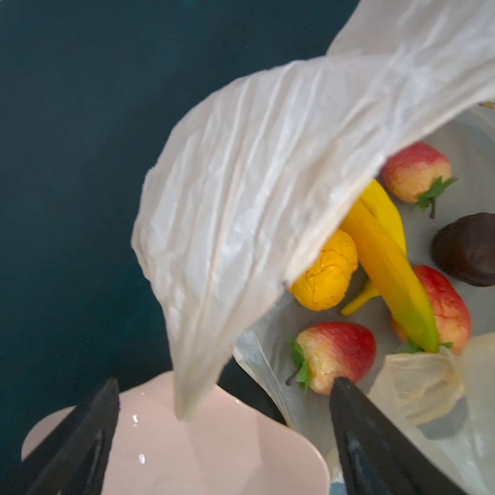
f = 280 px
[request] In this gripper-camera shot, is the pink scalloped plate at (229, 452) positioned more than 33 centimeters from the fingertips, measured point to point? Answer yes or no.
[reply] no
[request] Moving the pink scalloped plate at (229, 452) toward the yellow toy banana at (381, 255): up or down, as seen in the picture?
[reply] up
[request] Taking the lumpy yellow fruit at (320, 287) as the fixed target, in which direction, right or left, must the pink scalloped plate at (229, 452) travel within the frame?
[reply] right
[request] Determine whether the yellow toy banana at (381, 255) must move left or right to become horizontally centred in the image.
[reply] left
